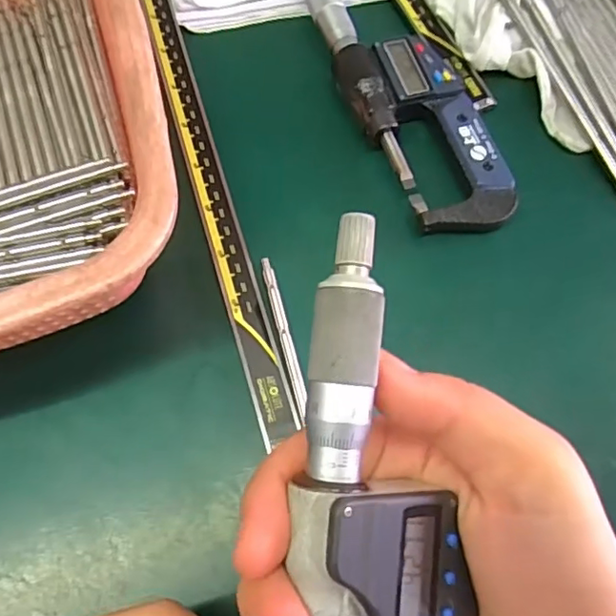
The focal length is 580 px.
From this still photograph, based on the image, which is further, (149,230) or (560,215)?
(560,215)

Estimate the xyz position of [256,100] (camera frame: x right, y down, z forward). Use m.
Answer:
(-0.028, -0.110, 0.313)

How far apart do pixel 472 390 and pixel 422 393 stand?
1.4 centimetres

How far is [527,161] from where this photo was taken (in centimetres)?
30.3

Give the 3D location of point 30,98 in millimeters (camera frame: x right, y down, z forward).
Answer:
(-135, -102, 283)

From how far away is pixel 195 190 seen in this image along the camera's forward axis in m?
0.281

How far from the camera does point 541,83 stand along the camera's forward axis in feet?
0.994

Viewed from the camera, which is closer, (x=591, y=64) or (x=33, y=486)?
(x=33, y=486)

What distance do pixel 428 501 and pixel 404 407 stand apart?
0.079 feet

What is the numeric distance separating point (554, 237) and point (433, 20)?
13.8 centimetres

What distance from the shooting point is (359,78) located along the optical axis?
295mm

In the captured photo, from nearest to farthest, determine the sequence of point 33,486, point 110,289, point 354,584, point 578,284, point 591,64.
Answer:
point 354,584, point 110,289, point 33,486, point 578,284, point 591,64

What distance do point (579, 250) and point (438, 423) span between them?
176 millimetres

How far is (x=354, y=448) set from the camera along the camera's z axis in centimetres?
14.6

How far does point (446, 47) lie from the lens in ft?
1.044

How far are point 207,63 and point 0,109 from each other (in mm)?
107

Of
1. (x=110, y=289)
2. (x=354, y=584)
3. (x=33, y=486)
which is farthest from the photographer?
(x=33, y=486)

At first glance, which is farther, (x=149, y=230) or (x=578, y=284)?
(x=578, y=284)

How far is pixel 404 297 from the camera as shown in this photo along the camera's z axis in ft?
0.910

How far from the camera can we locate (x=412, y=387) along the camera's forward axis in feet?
0.500

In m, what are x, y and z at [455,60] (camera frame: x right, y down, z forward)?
(0.078, -0.131, 0.315)

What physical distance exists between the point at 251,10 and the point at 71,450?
252mm

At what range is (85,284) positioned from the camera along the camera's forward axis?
0.620 ft
